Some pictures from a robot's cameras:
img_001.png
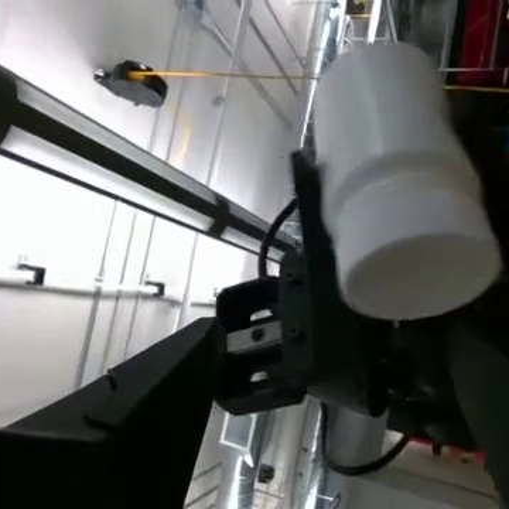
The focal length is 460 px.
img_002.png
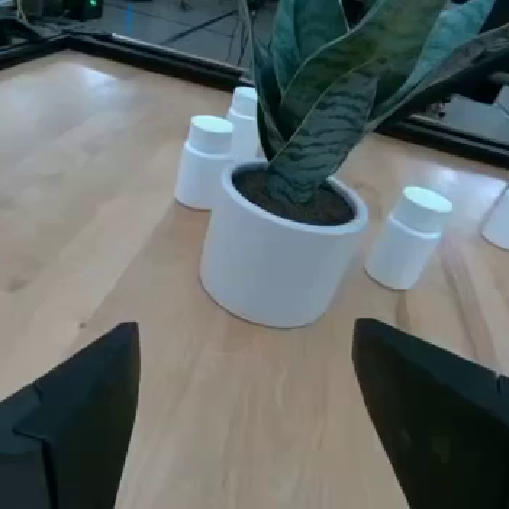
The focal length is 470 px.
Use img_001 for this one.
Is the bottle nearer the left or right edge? right
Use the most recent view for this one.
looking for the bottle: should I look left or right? right
